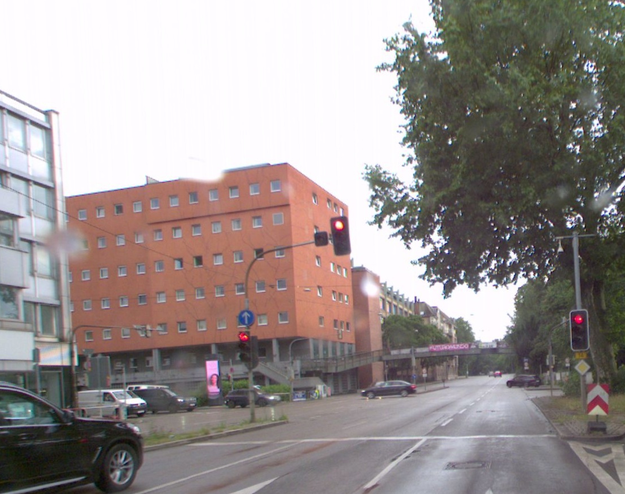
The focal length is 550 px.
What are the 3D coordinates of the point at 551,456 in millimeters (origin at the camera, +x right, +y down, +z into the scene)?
(4174, 3575, 8750)

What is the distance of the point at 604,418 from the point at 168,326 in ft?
223

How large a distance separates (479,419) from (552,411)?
2.73 meters

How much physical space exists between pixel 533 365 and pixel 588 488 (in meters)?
64.0

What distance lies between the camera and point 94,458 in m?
8.29

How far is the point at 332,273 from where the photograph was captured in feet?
262

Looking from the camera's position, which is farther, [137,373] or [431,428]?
[137,373]

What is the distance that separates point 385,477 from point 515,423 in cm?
937

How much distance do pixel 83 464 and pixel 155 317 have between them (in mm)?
71790

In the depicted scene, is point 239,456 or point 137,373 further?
point 137,373

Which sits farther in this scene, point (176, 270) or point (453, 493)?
point (176, 270)

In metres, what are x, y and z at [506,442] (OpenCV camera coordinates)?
(4.18, 4.14, 11.18)

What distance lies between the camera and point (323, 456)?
1082 centimetres

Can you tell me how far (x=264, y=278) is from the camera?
71.9 m

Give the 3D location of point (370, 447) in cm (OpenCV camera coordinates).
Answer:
(121, 428, 1187)

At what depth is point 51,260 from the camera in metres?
39.4

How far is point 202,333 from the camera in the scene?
2926 inches

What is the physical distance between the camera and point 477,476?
733 centimetres

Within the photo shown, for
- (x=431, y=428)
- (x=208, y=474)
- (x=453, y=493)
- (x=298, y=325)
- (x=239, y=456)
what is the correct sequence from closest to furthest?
(x=453, y=493) < (x=208, y=474) < (x=239, y=456) < (x=431, y=428) < (x=298, y=325)

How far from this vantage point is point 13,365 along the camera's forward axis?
31177 millimetres

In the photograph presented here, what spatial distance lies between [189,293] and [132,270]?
8904 mm

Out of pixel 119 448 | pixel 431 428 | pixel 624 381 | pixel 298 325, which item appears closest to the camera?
pixel 119 448

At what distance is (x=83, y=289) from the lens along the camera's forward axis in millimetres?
83486
